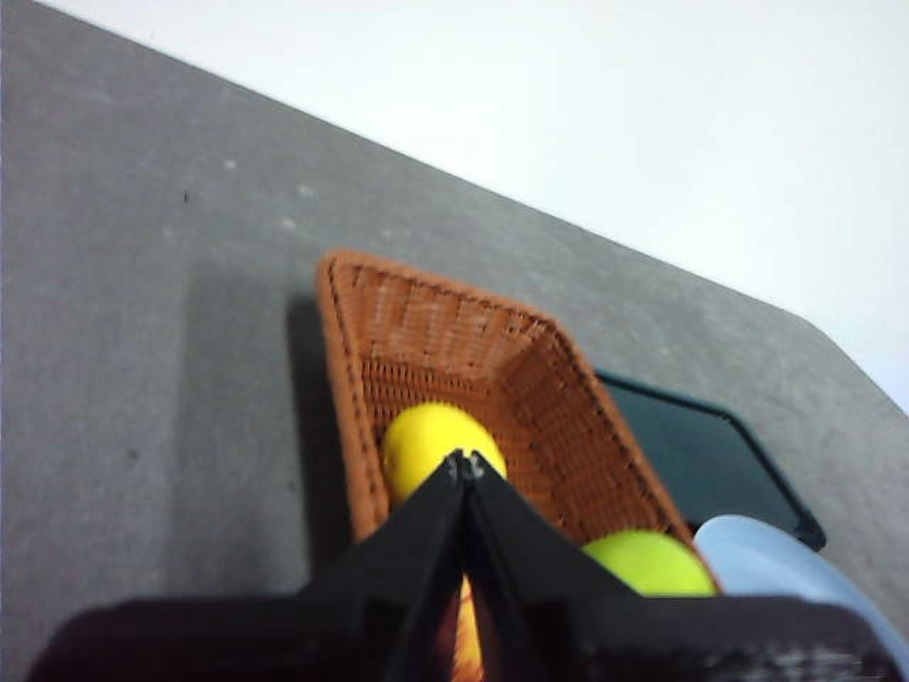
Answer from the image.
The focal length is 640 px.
**To get to the green apple at column 646, row 561, does the basket at column 428, row 334 need to travel up or down in the frame?**
down

**Would the lemon at column 423, row 442 be close enough for the gripper if its fingertips can move just 90 mm?**
no

**Is the green apple at column 646, row 561 to the left or right of the basket at column 428, row 334 in the image?**
right

